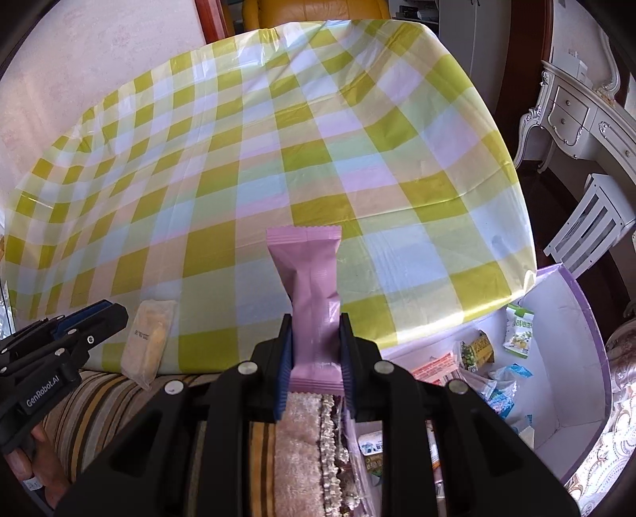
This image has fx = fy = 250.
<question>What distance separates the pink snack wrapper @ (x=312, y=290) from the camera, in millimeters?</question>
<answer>Maybe 109 millimeters.</answer>
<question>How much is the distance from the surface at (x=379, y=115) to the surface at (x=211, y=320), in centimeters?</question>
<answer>roughly 31.0 centimeters</answer>
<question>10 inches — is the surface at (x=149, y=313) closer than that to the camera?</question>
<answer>Yes</answer>
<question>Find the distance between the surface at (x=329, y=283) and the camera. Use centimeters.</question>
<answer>It's about 11.1 centimeters away.</answer>
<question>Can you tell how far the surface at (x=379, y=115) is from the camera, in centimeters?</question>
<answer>27.8 centimeters.</answer>
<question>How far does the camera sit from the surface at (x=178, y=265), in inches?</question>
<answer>About 8.5 inches from the camera.</answer>
